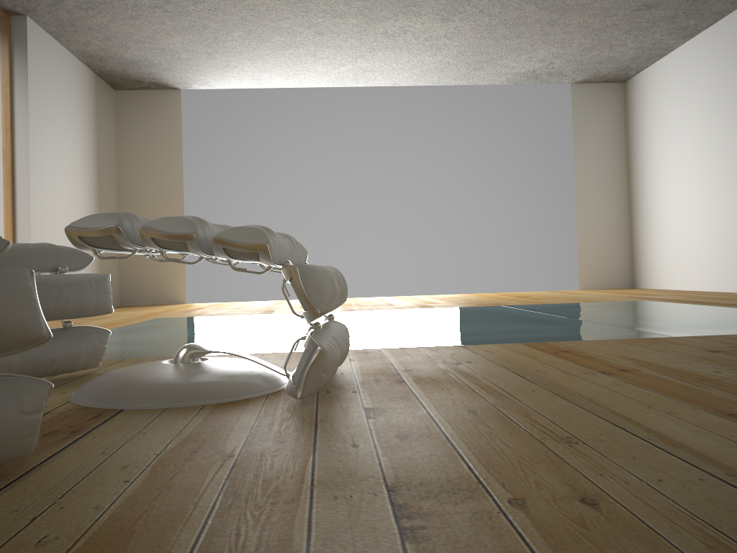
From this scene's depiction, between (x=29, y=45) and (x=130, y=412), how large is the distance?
490 cm

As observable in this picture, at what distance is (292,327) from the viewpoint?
337 centimetres

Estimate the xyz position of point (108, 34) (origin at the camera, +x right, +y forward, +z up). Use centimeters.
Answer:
(-229, 562, 196)

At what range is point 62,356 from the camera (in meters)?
1.77

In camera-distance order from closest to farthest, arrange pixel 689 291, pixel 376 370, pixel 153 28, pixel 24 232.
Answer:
pixel 376 370 < pixel 24 232 < pixel 153 28 < pixel 689 291

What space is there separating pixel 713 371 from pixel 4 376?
5.12ft

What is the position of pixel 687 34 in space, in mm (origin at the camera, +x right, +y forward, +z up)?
(3034, 6065, 2120)

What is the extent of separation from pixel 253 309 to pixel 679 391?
4449 millimetres

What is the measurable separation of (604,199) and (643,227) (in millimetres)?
569

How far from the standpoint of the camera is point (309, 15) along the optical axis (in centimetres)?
534

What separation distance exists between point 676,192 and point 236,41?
462 centimetres

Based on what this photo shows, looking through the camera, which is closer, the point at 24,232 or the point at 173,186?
the point at 24,232

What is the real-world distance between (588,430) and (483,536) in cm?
48

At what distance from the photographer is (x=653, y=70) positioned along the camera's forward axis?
22.7 ft

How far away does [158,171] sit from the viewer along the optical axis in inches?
286

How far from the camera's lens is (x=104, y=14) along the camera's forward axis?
17.0 feet

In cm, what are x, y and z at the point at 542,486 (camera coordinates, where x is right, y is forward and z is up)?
(22, 80, -29)

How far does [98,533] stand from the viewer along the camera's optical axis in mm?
698

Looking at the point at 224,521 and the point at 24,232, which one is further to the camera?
the point at 24,232

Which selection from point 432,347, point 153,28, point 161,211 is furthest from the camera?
point 161,211

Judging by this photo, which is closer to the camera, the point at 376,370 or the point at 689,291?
the point at 376,370

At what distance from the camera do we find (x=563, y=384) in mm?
1498

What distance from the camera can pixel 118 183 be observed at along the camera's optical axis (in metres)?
7.23
